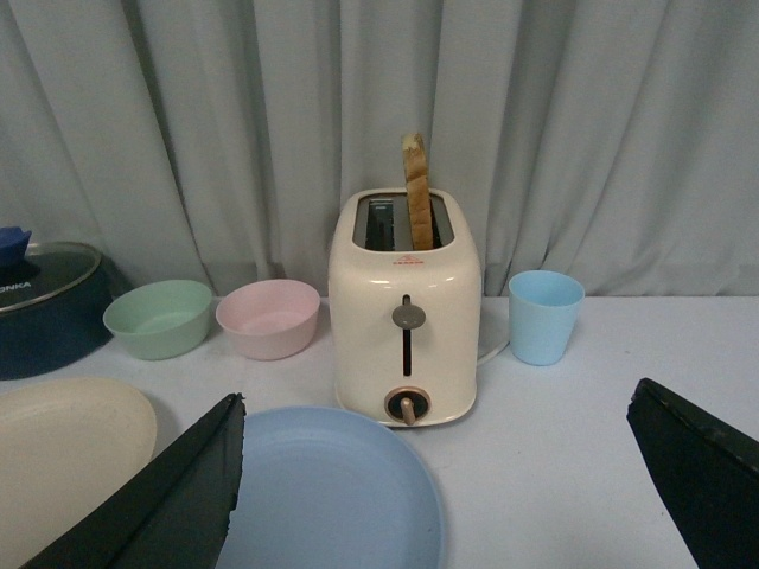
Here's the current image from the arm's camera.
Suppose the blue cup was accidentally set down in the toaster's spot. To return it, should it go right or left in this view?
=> right
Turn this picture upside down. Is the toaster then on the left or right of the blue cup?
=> right
